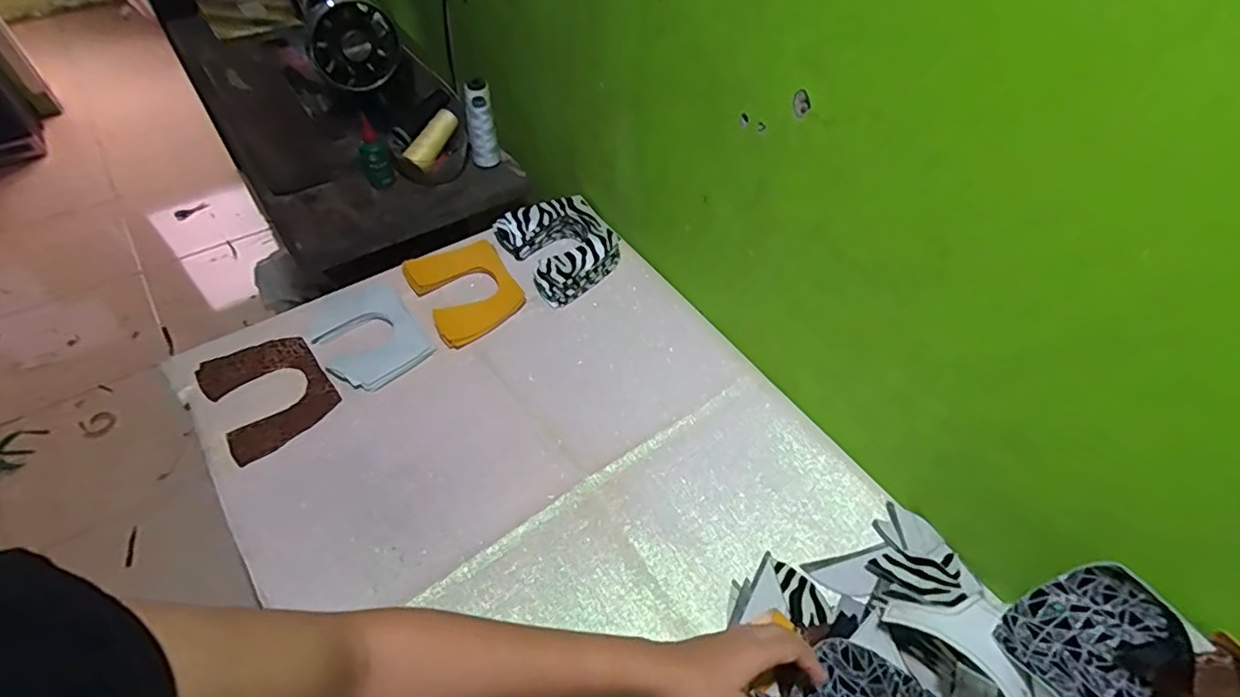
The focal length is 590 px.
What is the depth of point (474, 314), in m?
0.794
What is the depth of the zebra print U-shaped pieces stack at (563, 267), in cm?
84.9
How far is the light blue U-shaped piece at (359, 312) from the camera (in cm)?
74.9
